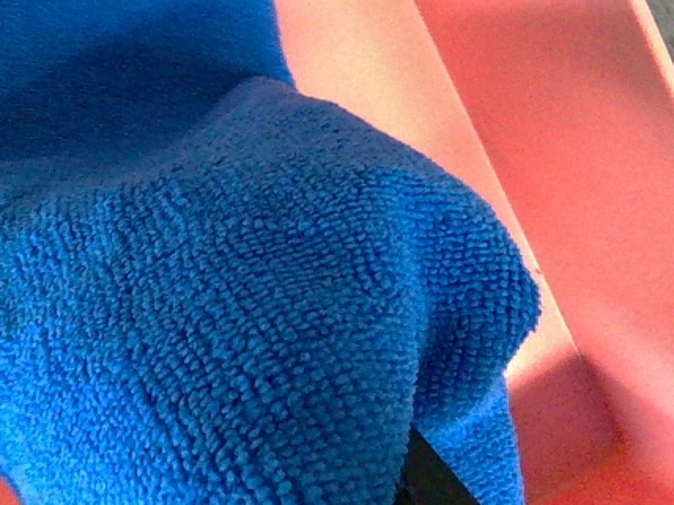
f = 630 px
depth order the salmon-pink bin at pixel <660, 283> vs the surface at <536, 427> - farther:
the surface at <536, 427>
the surface at <603, 137> camera distance:
0.190 meters
proximity winner the surface at <112, 395> vs the surface at <162, 202>:
the surface at <112, 395>
